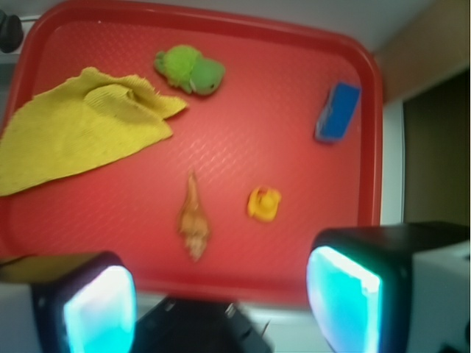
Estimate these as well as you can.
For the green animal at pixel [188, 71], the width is 4 centimeters.
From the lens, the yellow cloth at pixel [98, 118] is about 24 centimeters away.
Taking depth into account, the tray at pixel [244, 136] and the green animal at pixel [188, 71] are 9 centimeters apart.
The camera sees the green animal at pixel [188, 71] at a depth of 24 centimeters.
